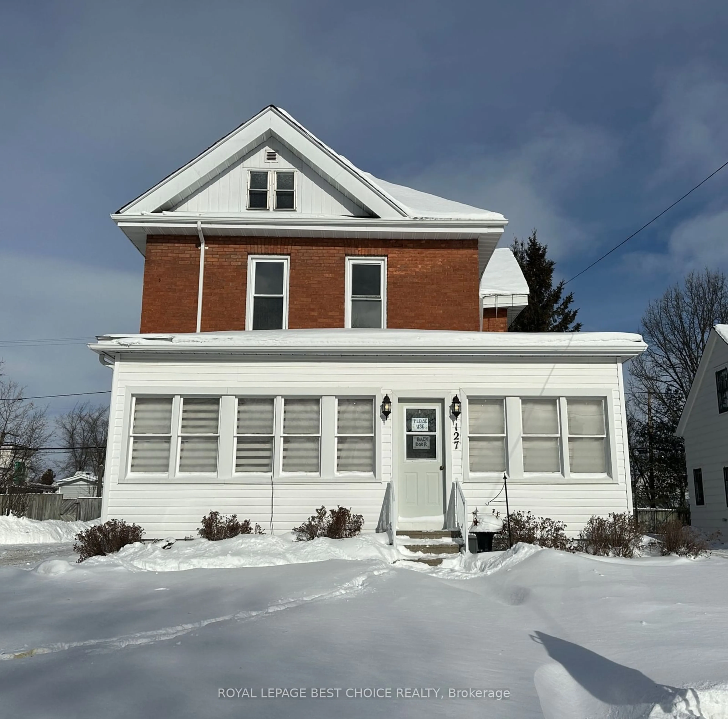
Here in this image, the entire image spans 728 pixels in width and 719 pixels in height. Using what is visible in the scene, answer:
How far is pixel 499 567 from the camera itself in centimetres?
896

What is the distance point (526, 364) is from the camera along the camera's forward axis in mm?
12156

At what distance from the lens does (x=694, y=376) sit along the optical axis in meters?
21.8

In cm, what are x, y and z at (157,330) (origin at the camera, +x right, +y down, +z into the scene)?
(-455, -63, 1490)

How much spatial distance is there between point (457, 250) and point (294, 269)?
3749 millimetres

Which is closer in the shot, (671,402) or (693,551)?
(693,551)

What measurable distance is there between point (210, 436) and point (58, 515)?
1981cm

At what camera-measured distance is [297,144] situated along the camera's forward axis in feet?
51.5

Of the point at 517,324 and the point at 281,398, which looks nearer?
the point at 281,398

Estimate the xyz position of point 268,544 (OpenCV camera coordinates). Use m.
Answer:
(-1.45, 2.81, 10.23)

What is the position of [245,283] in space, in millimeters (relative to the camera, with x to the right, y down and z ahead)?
(-2669, -1712, 15148)

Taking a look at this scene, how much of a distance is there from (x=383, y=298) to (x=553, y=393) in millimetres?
4731

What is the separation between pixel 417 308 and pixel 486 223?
2450 mm

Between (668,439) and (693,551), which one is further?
(668,439)

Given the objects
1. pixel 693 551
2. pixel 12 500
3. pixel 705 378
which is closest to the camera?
pixel 693 551

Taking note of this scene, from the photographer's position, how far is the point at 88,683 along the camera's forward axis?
4215 millimetres

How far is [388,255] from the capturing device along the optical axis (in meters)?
15.4

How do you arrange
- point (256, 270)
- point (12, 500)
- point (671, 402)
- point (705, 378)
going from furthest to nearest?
point (671, 402) > point (12, 500) > point (705, 378) > point (256, 270)

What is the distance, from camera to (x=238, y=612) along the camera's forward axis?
654 centimetres

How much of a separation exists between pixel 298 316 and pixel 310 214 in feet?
8.09

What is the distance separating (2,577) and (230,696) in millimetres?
5520

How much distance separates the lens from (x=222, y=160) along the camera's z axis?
15547mm

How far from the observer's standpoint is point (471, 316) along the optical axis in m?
15.1
